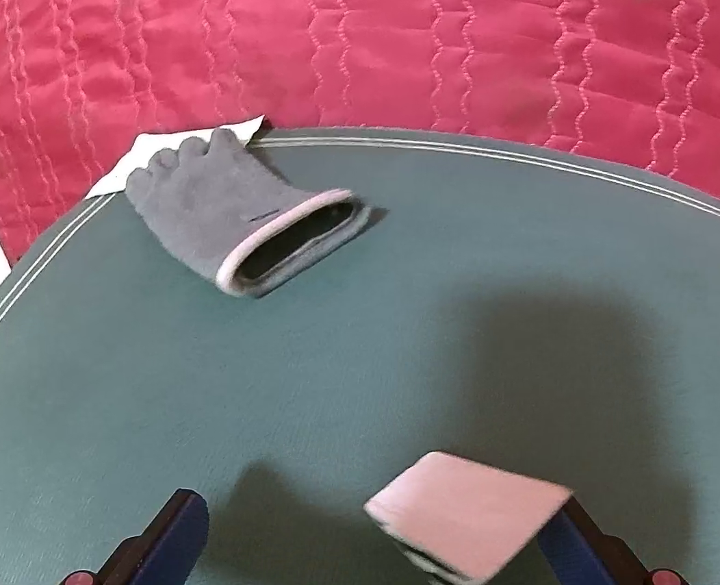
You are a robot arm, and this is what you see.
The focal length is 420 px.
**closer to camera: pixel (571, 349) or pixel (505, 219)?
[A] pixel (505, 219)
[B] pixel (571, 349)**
[B] pixel (571, 349)

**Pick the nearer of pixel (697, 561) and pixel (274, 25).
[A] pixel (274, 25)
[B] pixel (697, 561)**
[B] pixel (697, 561)

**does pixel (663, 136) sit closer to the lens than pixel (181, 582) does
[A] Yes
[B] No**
[B] No

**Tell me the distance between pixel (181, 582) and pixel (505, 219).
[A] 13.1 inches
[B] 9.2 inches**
[B] 9.2 inches

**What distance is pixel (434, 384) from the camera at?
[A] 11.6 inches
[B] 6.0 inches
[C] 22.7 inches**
[B] 6.0 inches

